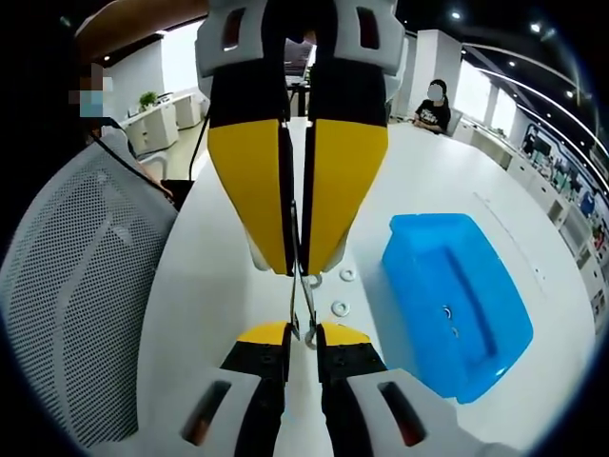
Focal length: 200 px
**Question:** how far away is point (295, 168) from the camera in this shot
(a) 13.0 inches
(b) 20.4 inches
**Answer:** a

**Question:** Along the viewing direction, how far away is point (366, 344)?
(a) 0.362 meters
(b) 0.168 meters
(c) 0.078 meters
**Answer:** c

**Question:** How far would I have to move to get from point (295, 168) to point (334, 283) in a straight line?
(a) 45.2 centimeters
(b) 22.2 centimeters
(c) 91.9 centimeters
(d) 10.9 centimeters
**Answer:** b

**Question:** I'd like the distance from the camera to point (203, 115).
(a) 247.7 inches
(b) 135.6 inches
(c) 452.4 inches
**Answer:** b

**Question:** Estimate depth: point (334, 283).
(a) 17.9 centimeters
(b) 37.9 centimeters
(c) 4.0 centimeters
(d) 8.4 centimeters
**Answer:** a

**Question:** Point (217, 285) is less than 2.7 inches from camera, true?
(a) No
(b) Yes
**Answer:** a

